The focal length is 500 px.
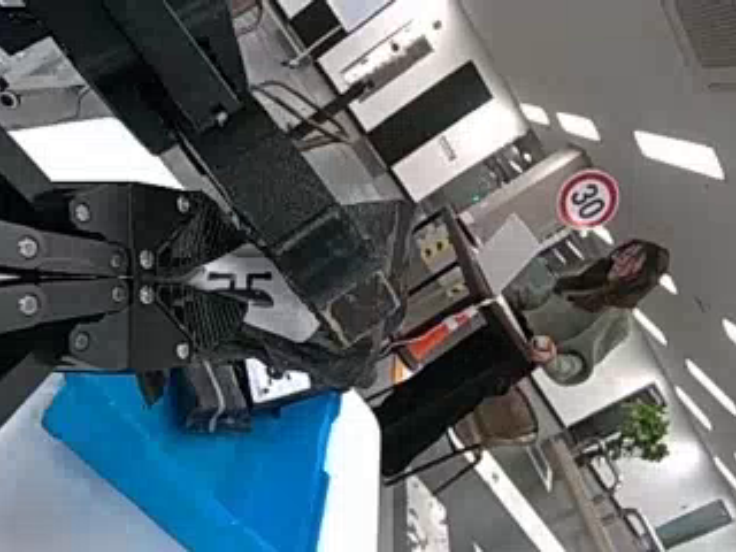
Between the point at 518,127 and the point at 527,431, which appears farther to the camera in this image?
the point at 518,127

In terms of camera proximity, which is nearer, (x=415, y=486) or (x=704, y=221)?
(x=415, y=486)

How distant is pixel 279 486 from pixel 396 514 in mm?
2107

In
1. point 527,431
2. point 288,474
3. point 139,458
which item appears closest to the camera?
point 139,458

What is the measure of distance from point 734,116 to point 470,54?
168.44 inches

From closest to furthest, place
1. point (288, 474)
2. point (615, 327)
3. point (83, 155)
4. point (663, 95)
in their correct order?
point (288, 474), point (83, 155), point (615, 327), point (663, 95)

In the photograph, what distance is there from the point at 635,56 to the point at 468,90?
10.928 ft

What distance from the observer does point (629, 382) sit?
664.1cm

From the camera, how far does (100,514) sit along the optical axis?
348mm

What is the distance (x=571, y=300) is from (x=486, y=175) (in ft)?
17.067

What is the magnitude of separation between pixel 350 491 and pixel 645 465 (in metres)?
7.418

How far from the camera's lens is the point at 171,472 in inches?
13.30

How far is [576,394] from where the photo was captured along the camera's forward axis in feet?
22.010

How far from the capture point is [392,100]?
6733 mm

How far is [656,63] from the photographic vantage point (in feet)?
11.194

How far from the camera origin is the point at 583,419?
22.049 feet

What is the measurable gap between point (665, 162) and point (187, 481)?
4.730 meters

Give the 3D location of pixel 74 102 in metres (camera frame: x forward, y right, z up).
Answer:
(2.101, -1.192, 0.710)

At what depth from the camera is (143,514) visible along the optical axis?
374 millimetres

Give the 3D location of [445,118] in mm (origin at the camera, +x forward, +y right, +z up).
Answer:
(6816, 1071, 2176)

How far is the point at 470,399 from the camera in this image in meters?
2.095

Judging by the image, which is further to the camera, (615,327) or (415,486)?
(415,486)

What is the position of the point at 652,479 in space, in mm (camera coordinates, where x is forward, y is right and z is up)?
(6525, 3872, -2779)
